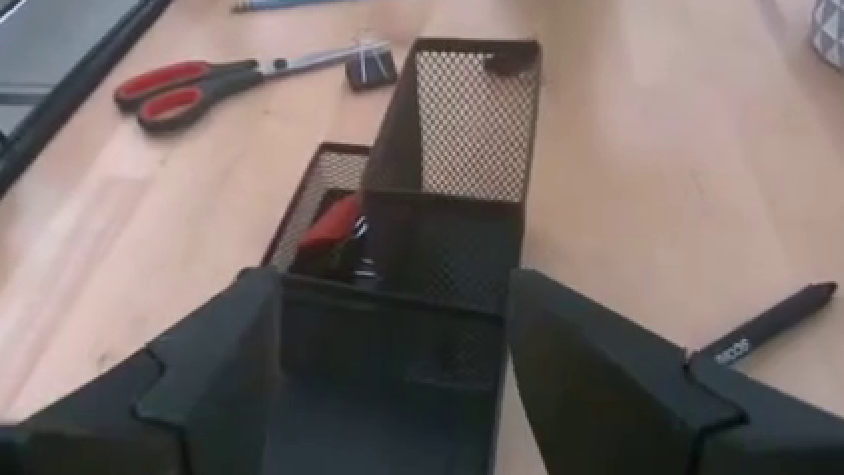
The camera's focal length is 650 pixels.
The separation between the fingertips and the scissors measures 36 cm.
